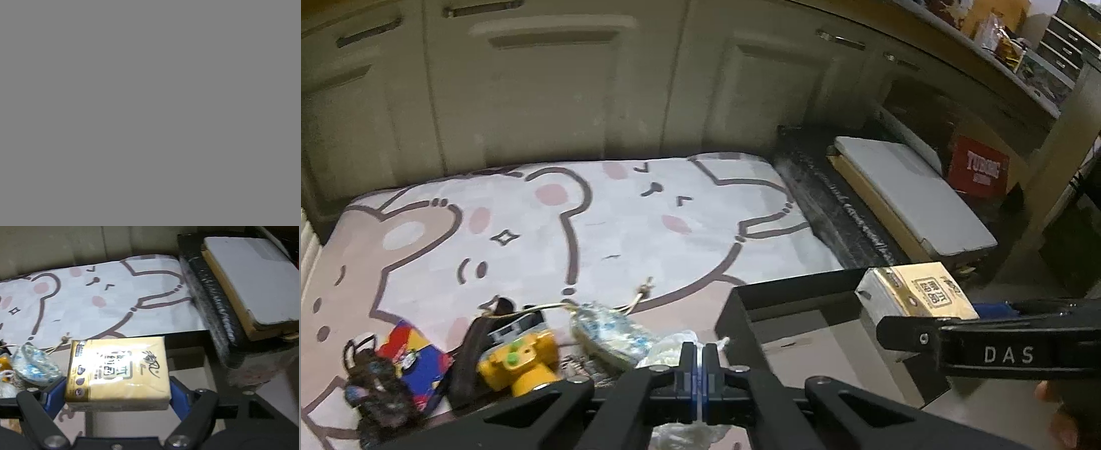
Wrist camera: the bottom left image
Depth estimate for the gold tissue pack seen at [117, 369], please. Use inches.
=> approx. 5.3 inches
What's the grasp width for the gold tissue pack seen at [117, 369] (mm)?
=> approx. 65 millimetres
